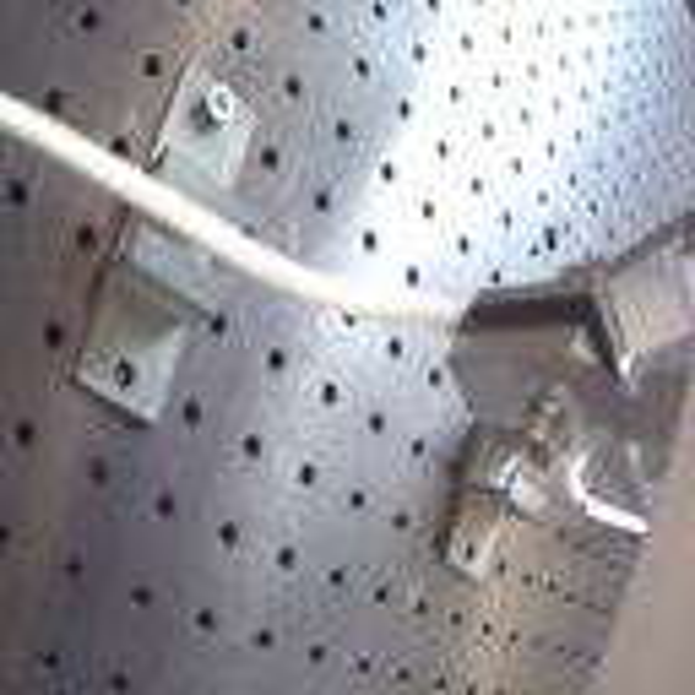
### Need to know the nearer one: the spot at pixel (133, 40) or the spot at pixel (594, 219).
spot at pixel (133, 40)

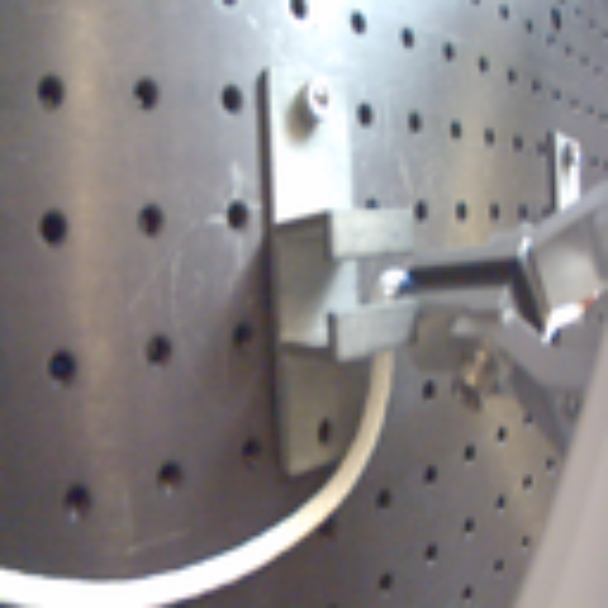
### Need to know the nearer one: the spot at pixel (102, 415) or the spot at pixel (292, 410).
spot at pixel (102, 415)

